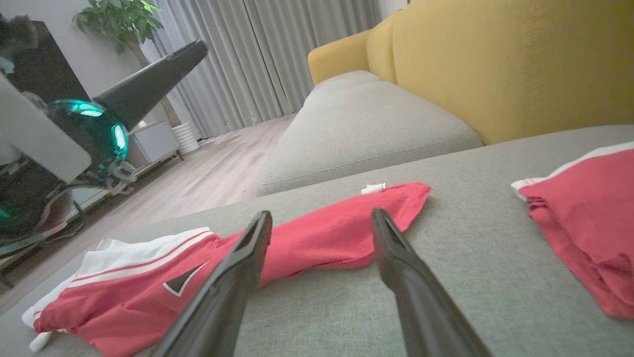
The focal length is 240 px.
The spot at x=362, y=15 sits 293 cm from the camera.
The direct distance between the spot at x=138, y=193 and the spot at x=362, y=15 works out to 316 cm.
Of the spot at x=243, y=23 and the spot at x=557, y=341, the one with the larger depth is the spot at x=243, y=23.
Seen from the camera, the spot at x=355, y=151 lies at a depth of 57 cm.
